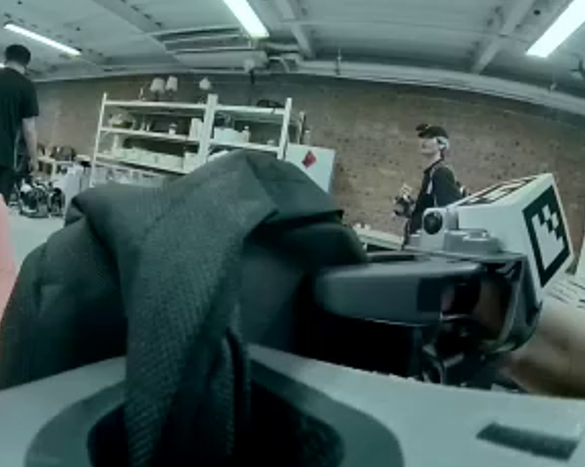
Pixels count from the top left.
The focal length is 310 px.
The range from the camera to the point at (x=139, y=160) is 12.9 feet.
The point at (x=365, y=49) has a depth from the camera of 11.7 feet.
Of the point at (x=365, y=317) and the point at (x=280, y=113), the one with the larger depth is the point at (x=280, y=113).
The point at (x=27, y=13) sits 8.4 feet from the camera.
